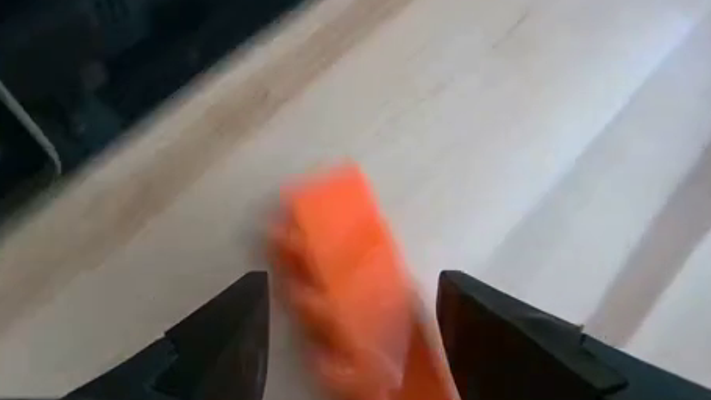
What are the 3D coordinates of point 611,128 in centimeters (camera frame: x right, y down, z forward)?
(8.1, -2.3, 16.9)

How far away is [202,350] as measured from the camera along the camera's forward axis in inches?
2.72

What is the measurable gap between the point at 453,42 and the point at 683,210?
87mm

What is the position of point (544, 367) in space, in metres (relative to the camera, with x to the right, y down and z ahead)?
(0.024, 0.022, 0.067)

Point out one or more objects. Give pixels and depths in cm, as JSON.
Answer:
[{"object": "orange block", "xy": [355, 313], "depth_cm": 10.1}]

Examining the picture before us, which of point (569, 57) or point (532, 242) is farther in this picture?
point (569, 57)

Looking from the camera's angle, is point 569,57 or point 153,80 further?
point 569,57

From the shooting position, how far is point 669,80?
0.590 feet

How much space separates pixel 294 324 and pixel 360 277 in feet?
0.12

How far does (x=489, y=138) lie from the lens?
16.0cm

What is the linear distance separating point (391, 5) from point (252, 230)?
0.09 meters

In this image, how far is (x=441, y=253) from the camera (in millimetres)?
144

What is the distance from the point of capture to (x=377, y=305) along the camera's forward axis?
0.10m

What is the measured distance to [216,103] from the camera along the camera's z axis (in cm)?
15.0

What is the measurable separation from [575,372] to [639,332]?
96mm

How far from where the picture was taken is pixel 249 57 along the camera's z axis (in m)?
0.16

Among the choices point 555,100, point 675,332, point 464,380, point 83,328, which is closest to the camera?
point 464,380

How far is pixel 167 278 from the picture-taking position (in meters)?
0.13
